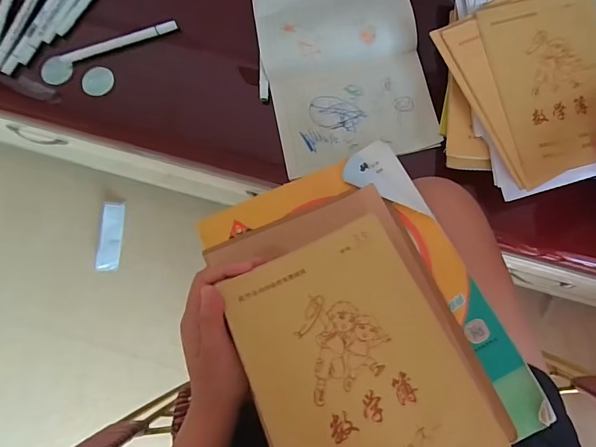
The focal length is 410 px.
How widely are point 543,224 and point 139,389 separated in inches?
35.47

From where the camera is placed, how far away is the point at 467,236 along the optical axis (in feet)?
1.28

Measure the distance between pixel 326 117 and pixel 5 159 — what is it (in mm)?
1045

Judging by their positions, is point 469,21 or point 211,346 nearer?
point 211,346

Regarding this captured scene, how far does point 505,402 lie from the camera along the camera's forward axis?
302 mm

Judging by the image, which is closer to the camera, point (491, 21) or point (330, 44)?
point (491, 21)

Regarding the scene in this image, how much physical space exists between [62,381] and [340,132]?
849 mm

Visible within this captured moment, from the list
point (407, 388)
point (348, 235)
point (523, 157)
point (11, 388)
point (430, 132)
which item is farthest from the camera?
point (11, 388)

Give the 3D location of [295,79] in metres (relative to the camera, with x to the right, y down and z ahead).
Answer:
(0.000, -0.198, 0.568)

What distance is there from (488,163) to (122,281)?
0.90m

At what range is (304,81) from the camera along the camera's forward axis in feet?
1.86

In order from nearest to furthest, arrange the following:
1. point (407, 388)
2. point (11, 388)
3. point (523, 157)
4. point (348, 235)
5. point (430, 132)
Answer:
point (407, 388)
point (348, 235)
point (523, 157)
point (430, 132)
point (11, 388)

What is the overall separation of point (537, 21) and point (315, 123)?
0.30 meters

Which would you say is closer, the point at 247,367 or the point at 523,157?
the point at 247,367

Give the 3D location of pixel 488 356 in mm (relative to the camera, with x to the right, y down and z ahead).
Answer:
(157, 109, 318)

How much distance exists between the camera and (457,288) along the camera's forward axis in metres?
0.35

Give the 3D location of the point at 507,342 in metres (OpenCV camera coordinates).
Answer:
(0.172, 0.097, 0.314)

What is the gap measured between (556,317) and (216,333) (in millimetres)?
836

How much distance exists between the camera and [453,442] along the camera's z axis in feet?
0.93

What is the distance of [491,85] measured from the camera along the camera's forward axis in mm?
445

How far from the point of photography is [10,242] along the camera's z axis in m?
1.18

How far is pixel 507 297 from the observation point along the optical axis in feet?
1.22

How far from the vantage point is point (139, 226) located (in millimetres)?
1089
